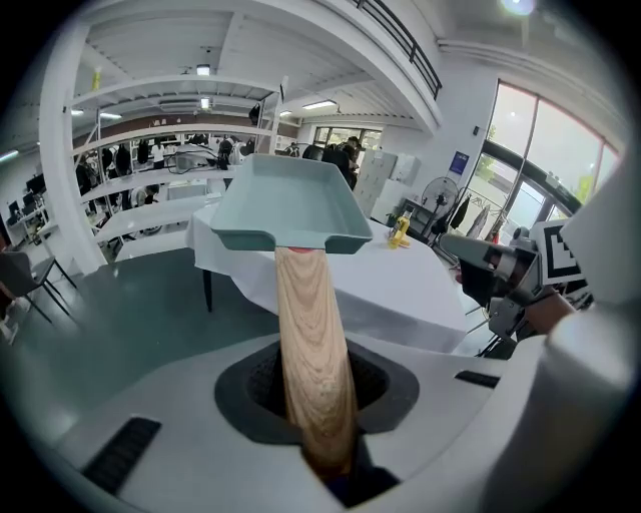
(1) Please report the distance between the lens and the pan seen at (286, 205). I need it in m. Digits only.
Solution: 0.186
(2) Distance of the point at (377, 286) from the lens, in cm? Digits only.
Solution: 41.7
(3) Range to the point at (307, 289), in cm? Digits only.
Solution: 10.1
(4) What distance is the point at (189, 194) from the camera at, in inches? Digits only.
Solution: 70.0
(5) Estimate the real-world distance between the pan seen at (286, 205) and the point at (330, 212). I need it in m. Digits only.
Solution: 0.056
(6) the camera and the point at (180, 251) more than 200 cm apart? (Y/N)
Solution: N
